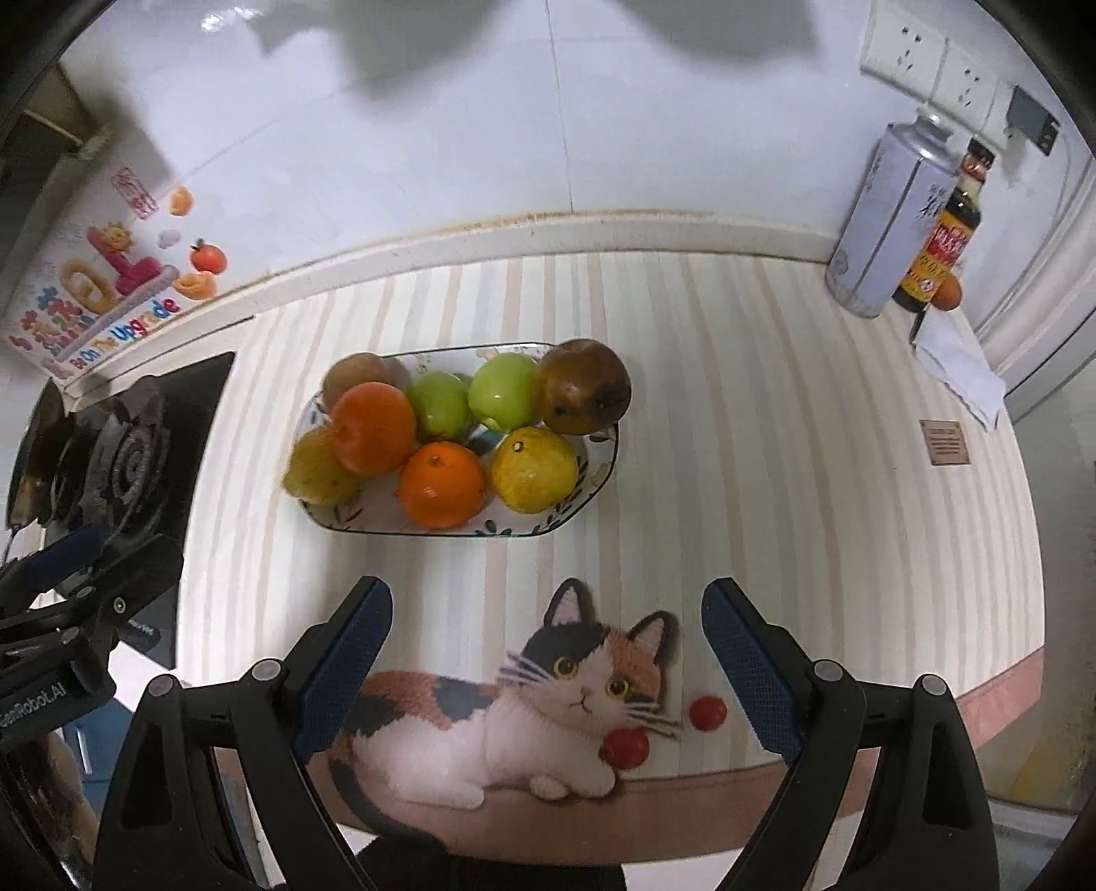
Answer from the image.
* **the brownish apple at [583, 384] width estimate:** 0.062 m
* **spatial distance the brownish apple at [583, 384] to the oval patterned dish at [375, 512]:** 0.191 m
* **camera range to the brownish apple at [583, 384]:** 0.253 m
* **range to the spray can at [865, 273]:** 0.300 m
